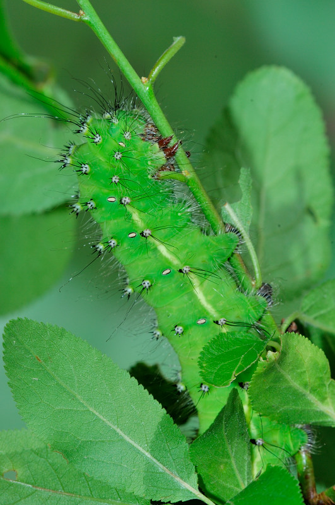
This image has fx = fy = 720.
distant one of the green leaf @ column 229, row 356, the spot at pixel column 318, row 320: spot at pixel column 318, row 320
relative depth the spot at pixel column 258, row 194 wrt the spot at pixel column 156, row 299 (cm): 3
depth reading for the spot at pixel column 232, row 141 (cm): 17
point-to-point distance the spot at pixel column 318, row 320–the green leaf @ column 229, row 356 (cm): 4
